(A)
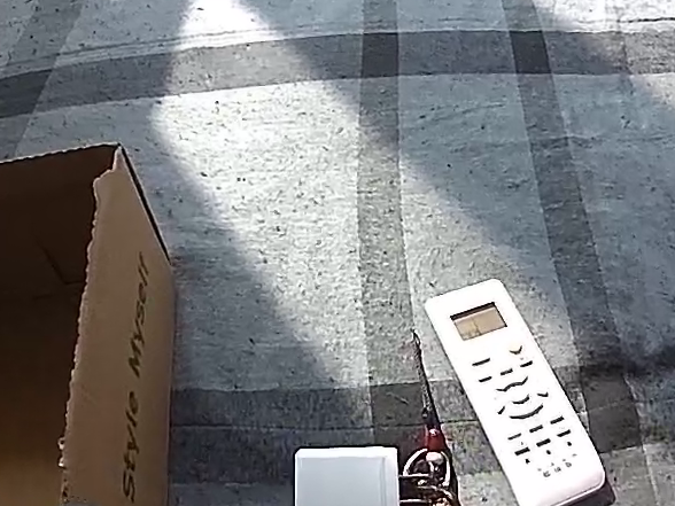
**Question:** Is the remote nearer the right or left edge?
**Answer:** Right

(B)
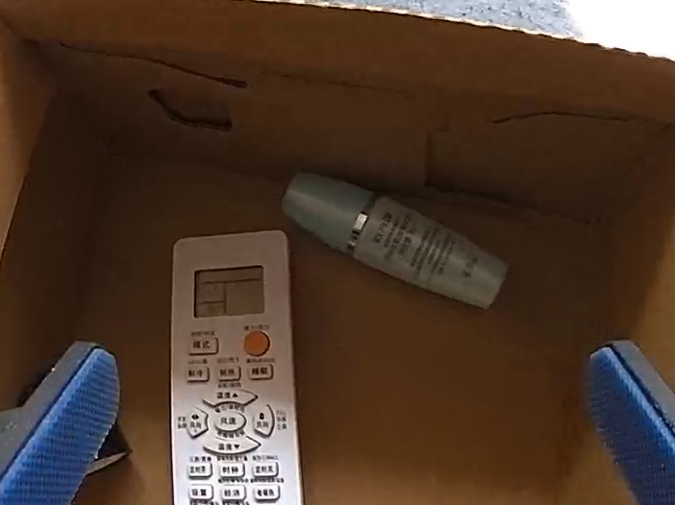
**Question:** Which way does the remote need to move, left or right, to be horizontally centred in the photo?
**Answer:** Right

